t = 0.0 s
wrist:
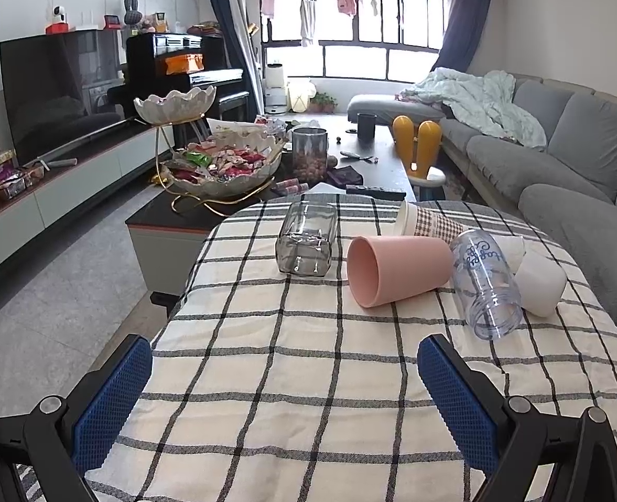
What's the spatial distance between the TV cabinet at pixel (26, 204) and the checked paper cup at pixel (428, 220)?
The 3D distance between the TV cabinet at pixel (26, 204) and the checked paper cup at pixel (428, 220) comes to 150.7 cm.

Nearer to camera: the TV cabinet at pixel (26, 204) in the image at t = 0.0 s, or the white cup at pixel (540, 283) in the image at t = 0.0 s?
Looking at the TV cabinet at pixel (26, 204) in the image at t = 0.0 s and the white cup at pixel (540, 283) in the image at t = 0.0 s, the camera sits closer to the white cup.

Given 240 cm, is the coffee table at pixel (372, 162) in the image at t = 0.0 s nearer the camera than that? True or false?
true

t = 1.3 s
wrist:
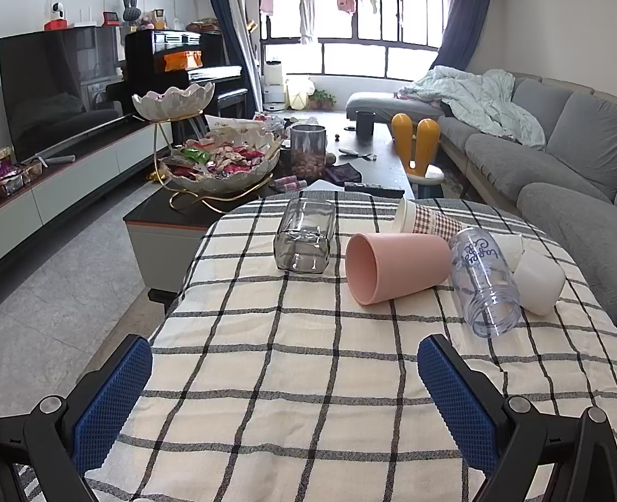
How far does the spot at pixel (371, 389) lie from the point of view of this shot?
The spot at pixel (371, 389) sits 25.1 cm from the camera.

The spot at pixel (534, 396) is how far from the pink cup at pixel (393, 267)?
Measured in 3D, the distance from the pink cup at pixel (393, 267) to the spot at pixel (534, 396) is 19.6 cm.

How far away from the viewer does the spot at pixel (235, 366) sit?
The spot at pixel (235, 366) sits 26.7 cm from the camera.

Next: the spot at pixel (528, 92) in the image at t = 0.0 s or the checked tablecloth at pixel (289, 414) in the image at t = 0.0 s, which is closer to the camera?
From the camera's viewpoint, the closer of the spot at pixel (528, 92) in the image at t = 0.0 s and the checked tablecloth at pixel (289, 414) in the image at t = 0.0 s is the checked tablecloth at pixel (289, 414) in the image at t = 0.0 s.

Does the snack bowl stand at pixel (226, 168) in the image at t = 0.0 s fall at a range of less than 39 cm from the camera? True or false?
false

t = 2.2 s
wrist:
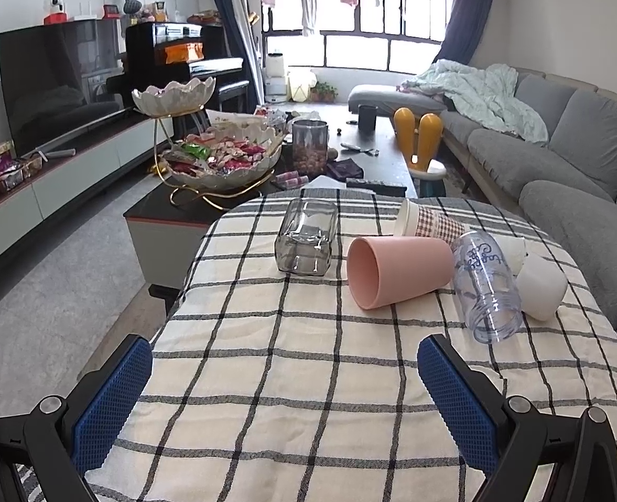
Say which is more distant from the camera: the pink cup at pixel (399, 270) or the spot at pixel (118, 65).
Measured from the camera, the farther of the pink cup at pixel (399, 270) and the spot at pixel (118, 65) is the spot at pixel (118, 65).

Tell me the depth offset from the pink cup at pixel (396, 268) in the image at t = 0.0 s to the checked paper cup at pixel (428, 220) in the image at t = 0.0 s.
Relative to the pink cup at pixel (396, 268) in the image at t = 0.0 s, the checked paper cup at pixel (428, 220) in the image at t = 0.0 s is further back by 7.5 cm.

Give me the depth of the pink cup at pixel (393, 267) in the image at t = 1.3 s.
The photo places the pink cup at pixel (393, 267) in the image at t = 1.3 s at a depth of 30.6 cm.

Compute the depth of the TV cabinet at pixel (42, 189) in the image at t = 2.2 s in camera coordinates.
The depth of the TV cabinet at pixel (42, 189) in the image at t = 2.2 s is 108.0 cm.

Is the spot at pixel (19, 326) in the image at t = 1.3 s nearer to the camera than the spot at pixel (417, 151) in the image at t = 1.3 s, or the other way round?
Of the spot at pixel (417, 151) in the image at t = 1.3 s and the spot at pixel (19, 326) in the image at t = 1.3 s, the camera is closer to the spot at pixel (19, 326) in the image at t = 1.3 s.

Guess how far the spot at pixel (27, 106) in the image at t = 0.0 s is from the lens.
As far as I can tell, the spot at pixel (27, 106) in the image at t = 0.0 s is 107.0 cm from the camera.

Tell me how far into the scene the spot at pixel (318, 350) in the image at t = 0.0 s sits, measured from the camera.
The z-distance from the camera to the spot at pixel (318, 350) in the image at t = 0.0 s is 29.1 cm.

